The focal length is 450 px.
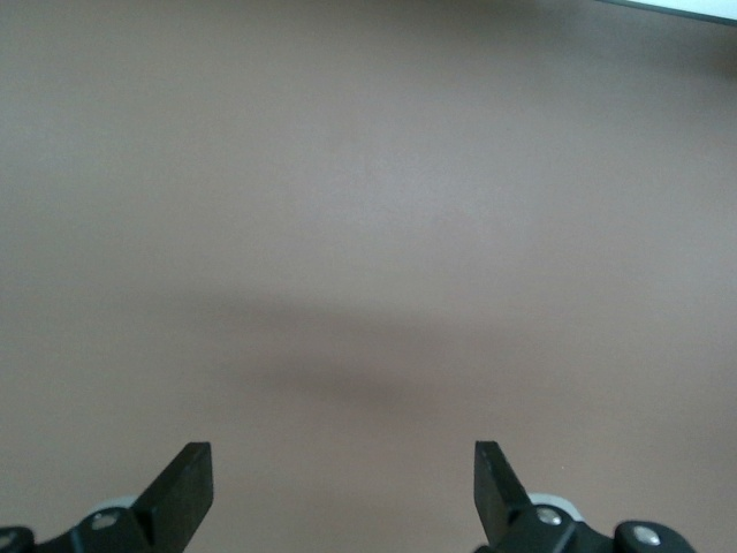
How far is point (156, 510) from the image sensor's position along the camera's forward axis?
0.115 metres

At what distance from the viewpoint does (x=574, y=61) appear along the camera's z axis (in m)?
0.497

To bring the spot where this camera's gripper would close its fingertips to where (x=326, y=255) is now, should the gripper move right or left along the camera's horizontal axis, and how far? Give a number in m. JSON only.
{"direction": "left", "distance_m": 0.042}

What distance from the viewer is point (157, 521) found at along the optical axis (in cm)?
11.5

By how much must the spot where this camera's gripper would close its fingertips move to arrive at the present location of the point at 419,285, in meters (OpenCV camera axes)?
(0.065, -0.058, 0.350)

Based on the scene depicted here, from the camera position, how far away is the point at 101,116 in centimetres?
49.8

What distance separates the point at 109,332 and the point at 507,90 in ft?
1.751

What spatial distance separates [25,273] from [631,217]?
70.2 centimetres

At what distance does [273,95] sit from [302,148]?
0.219ft

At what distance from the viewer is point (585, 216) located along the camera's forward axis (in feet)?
1.670

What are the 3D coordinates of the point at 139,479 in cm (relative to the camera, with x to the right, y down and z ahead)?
(-27.7, 23.7, 52.9)

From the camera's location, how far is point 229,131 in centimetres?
50.0

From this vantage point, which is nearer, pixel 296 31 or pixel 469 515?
pixel 296 31

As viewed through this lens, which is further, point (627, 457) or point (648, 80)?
point (627, 457)

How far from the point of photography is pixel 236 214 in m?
0.507

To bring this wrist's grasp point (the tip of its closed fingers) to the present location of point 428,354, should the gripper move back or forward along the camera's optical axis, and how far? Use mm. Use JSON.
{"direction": "forward", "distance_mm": 356}

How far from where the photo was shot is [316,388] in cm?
52.2

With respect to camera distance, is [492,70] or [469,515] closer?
[492,70]

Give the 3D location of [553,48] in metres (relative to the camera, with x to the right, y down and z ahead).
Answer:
(0.203, -0.260, 0.495)

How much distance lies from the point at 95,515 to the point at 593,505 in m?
0.585

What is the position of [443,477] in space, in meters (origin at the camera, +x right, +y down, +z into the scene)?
(0.086, 0.234, 0.531)

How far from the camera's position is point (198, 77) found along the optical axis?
0.496m

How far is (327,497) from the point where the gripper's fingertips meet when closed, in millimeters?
419

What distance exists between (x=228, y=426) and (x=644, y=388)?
494 mm

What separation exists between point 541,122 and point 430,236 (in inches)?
7.07
